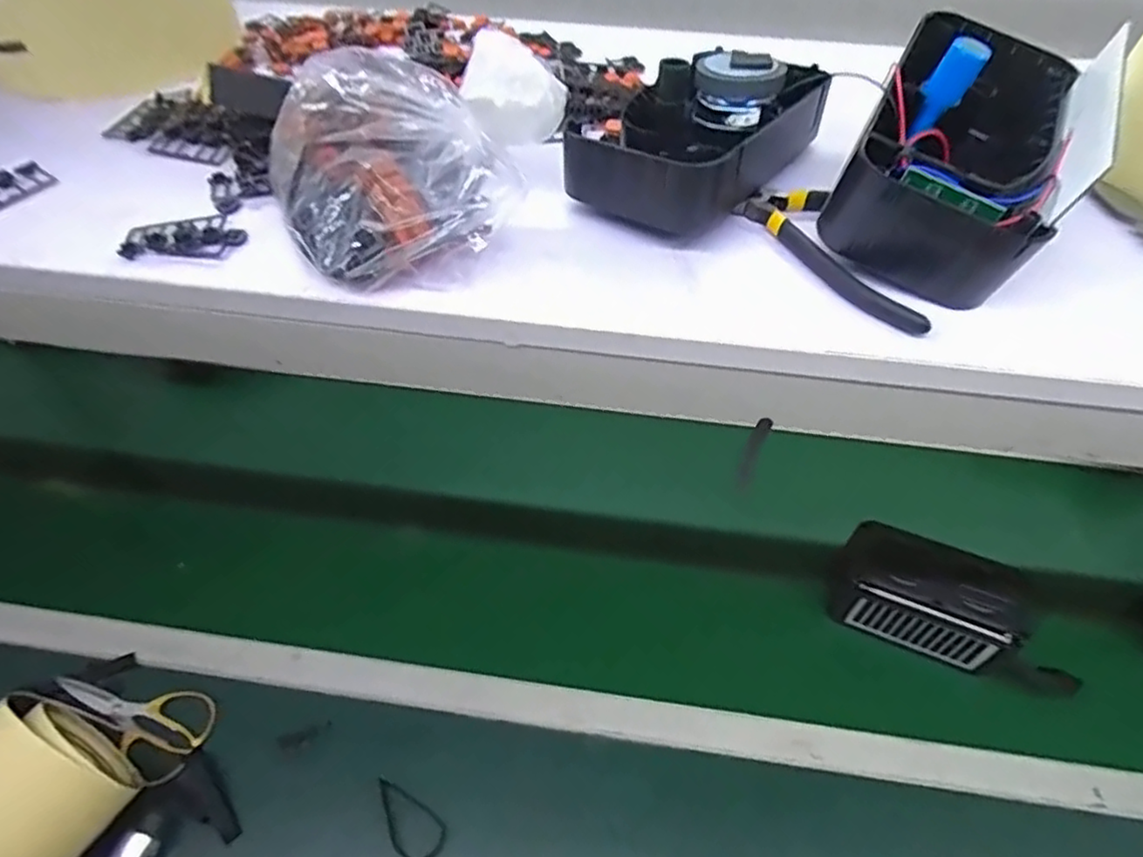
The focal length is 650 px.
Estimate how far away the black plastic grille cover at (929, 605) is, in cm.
71.5
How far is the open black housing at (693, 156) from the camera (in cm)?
37.3
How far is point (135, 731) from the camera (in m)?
0.669
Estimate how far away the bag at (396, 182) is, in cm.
33.4
